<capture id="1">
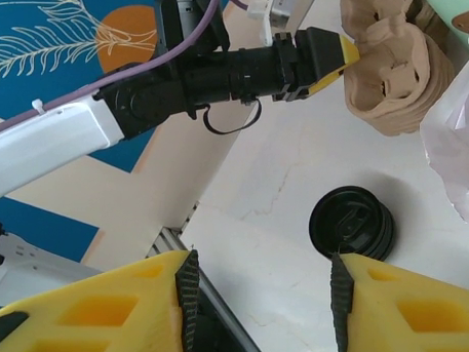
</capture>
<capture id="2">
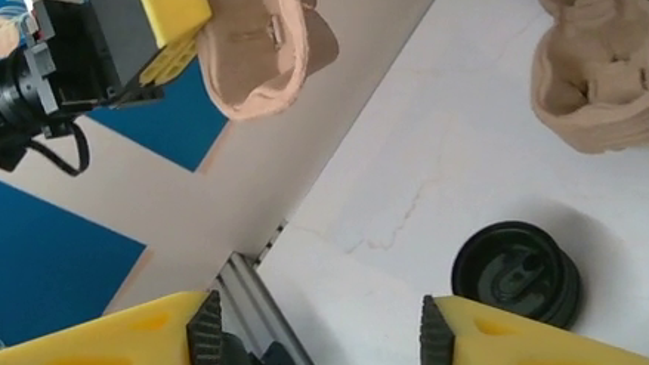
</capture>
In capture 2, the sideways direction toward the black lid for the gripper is right.
